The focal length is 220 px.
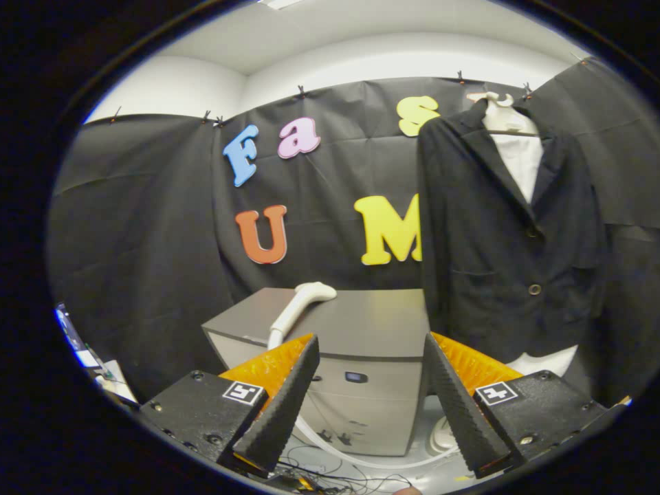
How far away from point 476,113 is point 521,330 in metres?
0.503

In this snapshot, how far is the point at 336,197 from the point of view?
2.787ft

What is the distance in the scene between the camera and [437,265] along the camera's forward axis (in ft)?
1.225

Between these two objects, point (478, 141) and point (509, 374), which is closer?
point (509, 374)

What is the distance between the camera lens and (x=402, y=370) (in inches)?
11.69

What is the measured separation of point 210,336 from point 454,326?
576 mm

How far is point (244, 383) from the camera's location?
7.4 centimetres

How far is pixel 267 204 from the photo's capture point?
952mm

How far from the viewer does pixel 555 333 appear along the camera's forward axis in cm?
21.8

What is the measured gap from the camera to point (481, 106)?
28.5cm

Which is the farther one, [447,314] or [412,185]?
[412,185]

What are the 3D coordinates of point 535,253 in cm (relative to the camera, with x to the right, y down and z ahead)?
(33.9, 0.9, 25.0)

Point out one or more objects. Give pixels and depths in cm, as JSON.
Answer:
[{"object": "grey cabinet", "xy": [343, 330], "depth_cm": 40.7}, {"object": "dark jacket", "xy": [508, 240], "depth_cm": 27.6}]

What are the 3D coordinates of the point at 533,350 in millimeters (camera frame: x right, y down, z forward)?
(388, 244, 247)

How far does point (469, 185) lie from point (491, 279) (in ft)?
0.618

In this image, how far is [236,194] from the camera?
997mm

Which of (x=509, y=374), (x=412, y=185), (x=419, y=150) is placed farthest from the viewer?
(x=412, y=185)

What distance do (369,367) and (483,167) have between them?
439 mm
